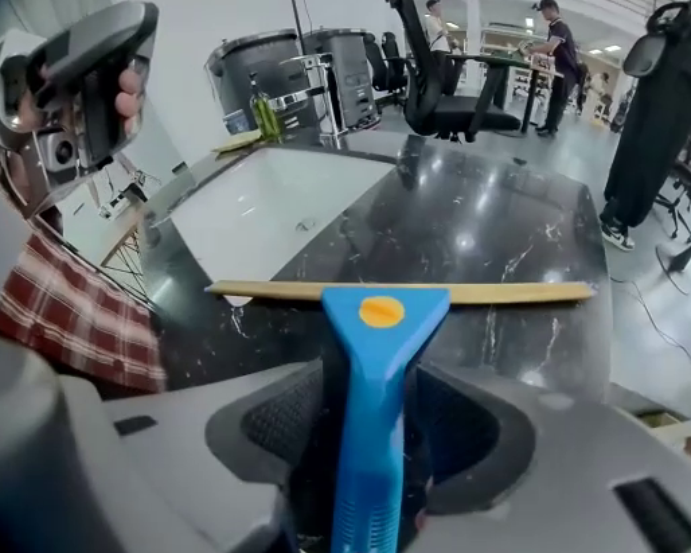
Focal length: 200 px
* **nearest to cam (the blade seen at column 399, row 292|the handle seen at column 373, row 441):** The handle.
